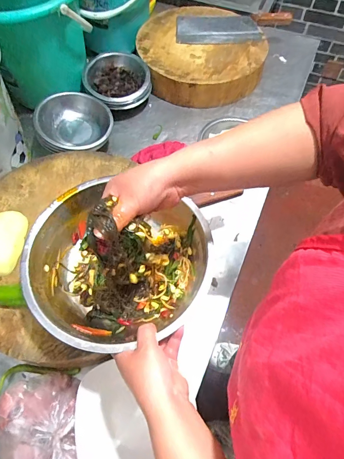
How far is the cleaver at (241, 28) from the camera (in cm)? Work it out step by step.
Edges: (175, 26), (290, 22)
Physical span ≈ 32.6 cm
Span in the image = sqrt((290 - 175)^2 + (26 - 22)^2) = 115 px
Focal length ≈ 310 px
Distance from the camera = focal length * physical span / span in the image = 310 * 32.6 / 115 = 87.9 cm
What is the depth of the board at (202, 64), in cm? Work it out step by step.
Edges: (135, 48), (268, 48)
Physical span ≈ 37.5 cm
Span in the image = 268 - 135 = 133 px
Distance from the camera = focal length * physical span / span in the image = 310 * 37.5 / 133 = 87.4 cm
